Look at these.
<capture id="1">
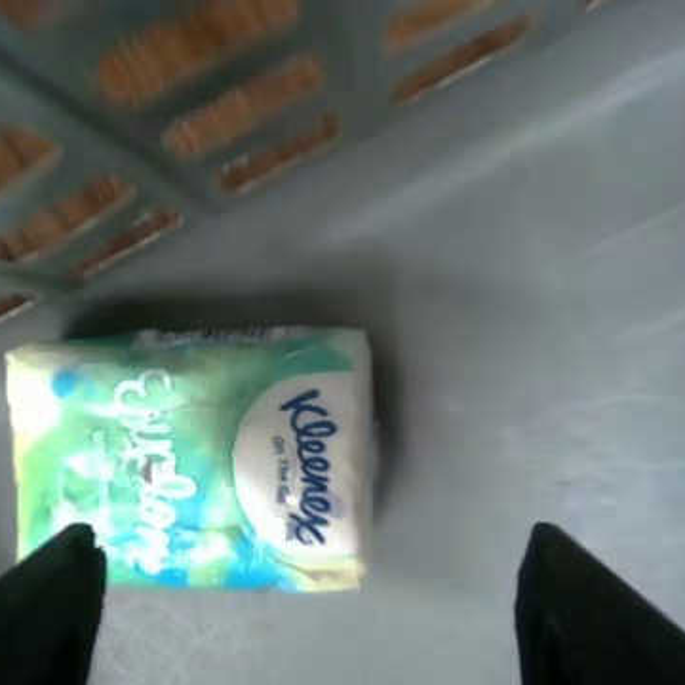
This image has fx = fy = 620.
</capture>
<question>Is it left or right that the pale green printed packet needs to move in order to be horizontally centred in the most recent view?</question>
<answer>right</answer>
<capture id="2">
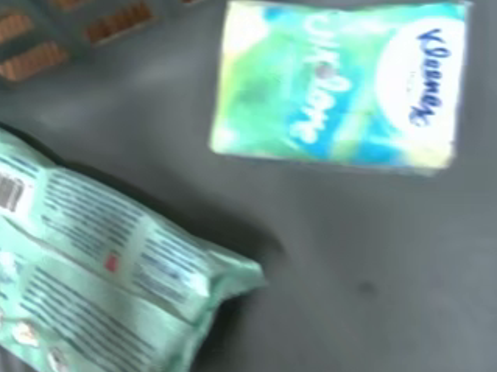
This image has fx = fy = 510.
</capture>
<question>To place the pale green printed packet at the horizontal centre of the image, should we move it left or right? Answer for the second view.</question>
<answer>left</answer>
